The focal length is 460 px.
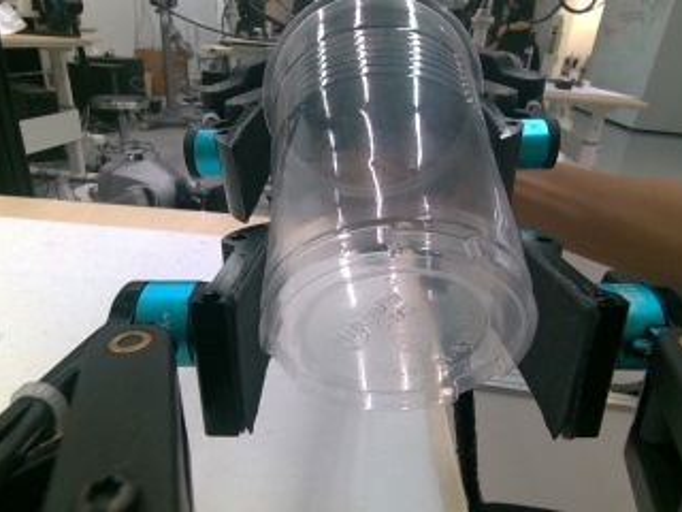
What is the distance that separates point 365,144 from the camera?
0.298 feet

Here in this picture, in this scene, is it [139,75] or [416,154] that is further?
[139,75]

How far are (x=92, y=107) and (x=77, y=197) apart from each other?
994 millimetres

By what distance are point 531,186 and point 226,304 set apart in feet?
0.89

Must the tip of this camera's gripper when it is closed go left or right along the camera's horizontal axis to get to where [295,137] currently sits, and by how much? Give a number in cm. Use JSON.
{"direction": "left", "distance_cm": 2.1}

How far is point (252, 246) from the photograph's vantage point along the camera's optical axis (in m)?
0.11

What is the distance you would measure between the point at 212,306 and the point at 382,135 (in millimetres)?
46

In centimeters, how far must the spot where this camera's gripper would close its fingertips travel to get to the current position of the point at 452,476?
18.5

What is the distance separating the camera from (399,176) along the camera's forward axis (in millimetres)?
87

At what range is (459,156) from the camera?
0.304 feet

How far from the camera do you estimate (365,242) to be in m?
0.08

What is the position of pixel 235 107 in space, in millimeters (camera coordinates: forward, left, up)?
(161, 37, 52)

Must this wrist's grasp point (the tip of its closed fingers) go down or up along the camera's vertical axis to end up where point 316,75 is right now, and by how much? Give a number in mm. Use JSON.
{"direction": "up", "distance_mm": 49}

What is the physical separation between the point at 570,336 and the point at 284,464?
0.21m

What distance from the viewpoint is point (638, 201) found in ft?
1.00

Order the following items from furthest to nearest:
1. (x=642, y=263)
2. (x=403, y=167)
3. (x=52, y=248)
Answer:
1. (x=52, y=248)
2. (x=642, y=263)
3. (x=403, y=167)

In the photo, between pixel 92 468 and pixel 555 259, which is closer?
pixel 92 468

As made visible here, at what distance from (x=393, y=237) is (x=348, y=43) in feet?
0.19

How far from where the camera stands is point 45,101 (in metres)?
2.26

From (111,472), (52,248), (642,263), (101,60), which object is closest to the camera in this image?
(111,472)

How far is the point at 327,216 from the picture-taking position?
8.6 centimetres

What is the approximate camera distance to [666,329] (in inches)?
2.90

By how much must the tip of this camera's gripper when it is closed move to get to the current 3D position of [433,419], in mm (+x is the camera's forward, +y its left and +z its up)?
(177, -47, -96)

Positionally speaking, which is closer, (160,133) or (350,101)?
(350,101)

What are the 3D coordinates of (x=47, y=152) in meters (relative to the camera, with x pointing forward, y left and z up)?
(2.411, 1.537, 0.543)

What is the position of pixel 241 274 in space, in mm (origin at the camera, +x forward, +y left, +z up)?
(91, 19, -4)

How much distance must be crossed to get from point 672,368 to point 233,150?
115 mm
